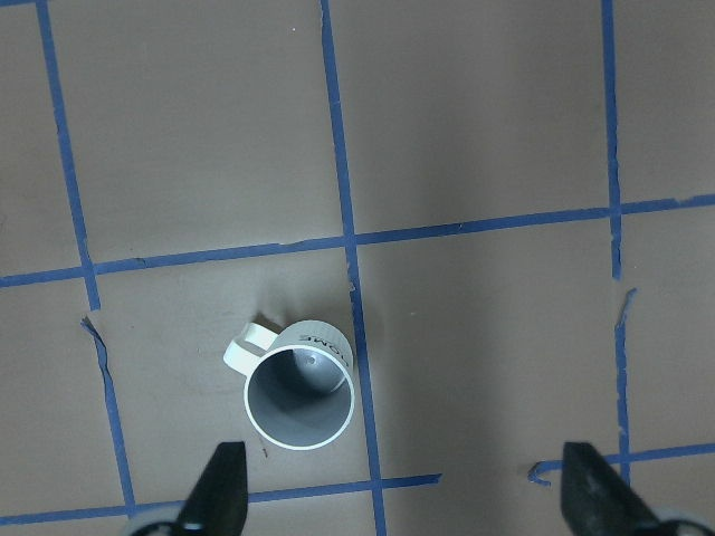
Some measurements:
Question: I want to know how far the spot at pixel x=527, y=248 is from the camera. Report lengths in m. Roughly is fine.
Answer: I'd estimate 0.45 metres.

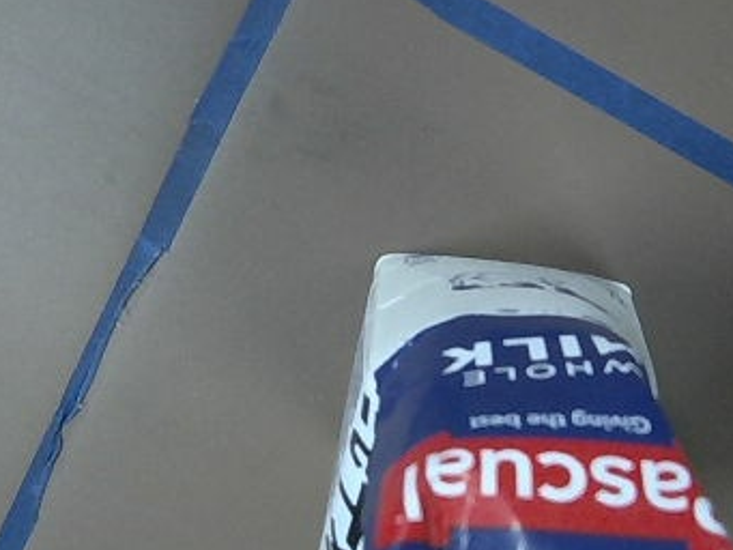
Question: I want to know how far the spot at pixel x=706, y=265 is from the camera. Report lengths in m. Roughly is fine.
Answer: I'd estimate 0.29 metres.

